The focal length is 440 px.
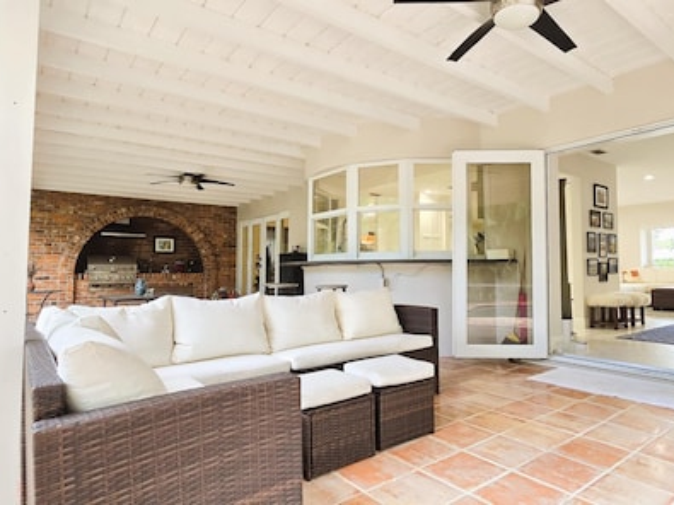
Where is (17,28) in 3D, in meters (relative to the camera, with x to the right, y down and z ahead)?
(-1.17, -0.85, 1.88)

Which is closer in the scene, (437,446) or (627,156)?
(437,446)

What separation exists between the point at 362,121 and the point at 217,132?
1.75 m

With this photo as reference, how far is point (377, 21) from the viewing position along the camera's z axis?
117 inches

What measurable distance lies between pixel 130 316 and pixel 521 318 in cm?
334

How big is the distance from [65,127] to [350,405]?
4698 mm

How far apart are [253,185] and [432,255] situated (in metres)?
4.45

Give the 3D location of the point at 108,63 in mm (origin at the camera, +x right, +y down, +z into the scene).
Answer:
(-1758, -1496, 3838)

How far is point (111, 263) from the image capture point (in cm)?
999

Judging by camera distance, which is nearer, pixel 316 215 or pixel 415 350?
pixel 415 350

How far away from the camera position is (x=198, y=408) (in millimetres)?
1478

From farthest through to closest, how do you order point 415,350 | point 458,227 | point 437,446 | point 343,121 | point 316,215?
point 316,215 → point 343,121 → point 458,227 → point 415,350 → point 437,446

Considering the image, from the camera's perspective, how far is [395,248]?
5121 millimetres

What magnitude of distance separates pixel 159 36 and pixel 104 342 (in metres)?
2.60

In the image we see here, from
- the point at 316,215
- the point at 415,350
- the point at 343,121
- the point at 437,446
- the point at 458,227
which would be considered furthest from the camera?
the point at 316,215

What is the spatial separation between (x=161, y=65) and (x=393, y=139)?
247cm

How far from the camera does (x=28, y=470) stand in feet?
4.66

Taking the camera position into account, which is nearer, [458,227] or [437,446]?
[437,446]

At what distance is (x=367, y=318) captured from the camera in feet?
11.3

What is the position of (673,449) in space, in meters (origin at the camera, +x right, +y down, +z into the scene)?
(1.79, 1.05, 2.06)

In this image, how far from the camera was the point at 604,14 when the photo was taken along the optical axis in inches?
109

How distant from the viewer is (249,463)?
1.57m

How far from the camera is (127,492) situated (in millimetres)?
1354
